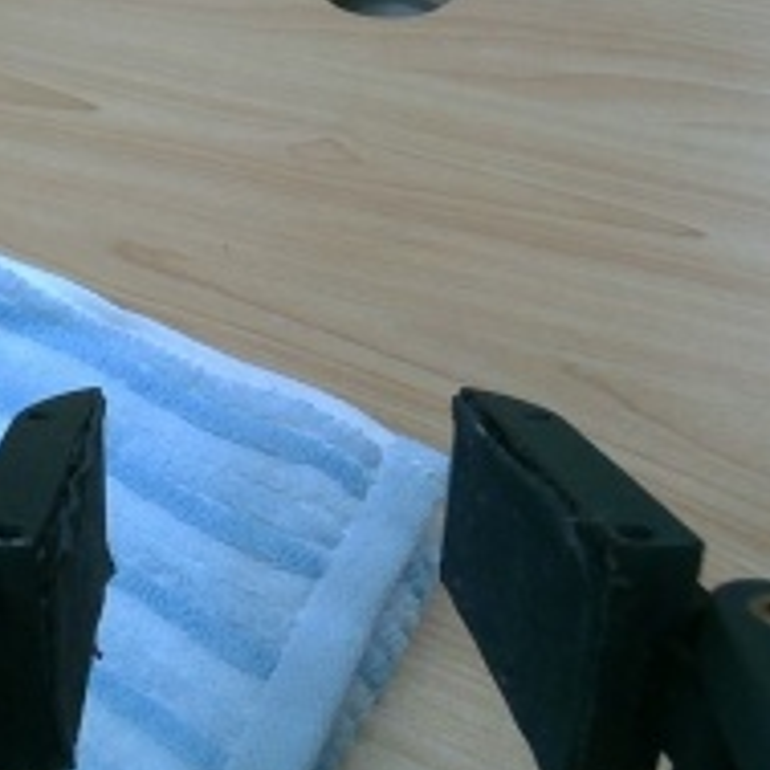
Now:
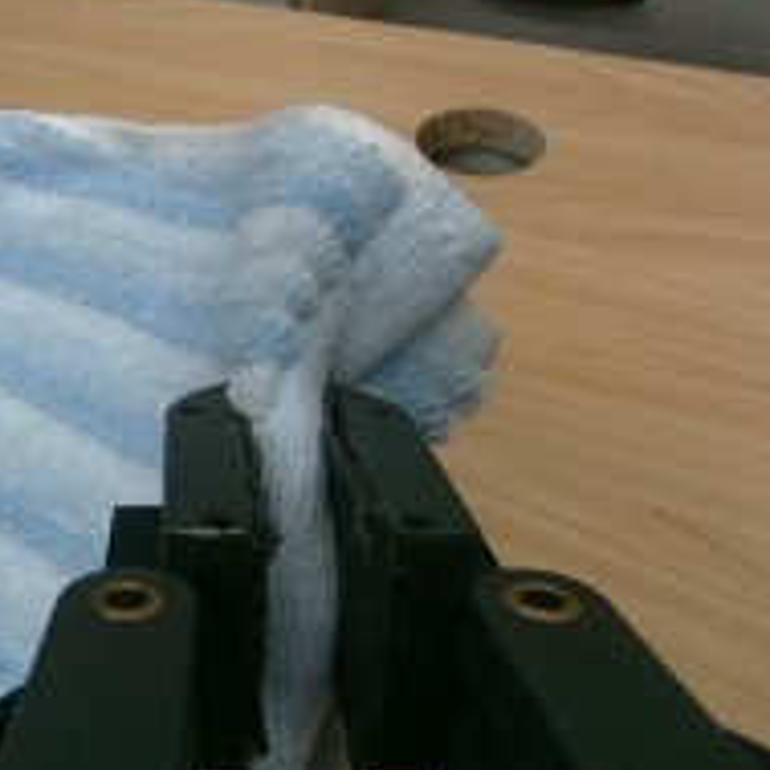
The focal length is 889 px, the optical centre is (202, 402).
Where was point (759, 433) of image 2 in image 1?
[680, 282]
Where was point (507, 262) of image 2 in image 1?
[413, 110]
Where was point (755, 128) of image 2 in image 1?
out of view
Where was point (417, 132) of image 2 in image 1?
out of view
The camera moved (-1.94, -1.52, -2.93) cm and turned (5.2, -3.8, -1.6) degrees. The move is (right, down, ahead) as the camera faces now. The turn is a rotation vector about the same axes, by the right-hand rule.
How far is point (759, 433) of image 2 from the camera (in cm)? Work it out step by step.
Same point in image 1: (680, 282)
Lens distortion: small
With the camera's turn undone = (680, 282) rotated by (-5.2, 3.8, 1.6) degrees = (757, 375)
Parallax in y = 375 - 433 = -58 px
Pixels from centre = 375 - 402 = -27 px
Depth = (focal length × move down - pixels from centre × move ahead) / parallax = (889 × (-1.52) - (-27) × (-2.93)) / (-58) = (-1351.28 - 79.11) / (-58) = -1430.39 / (-58) = 24.7 cm
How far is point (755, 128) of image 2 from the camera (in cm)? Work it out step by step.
Same point in image 1: out of view, so can't triangulate
Depth by eye ≈ 33.6 cm
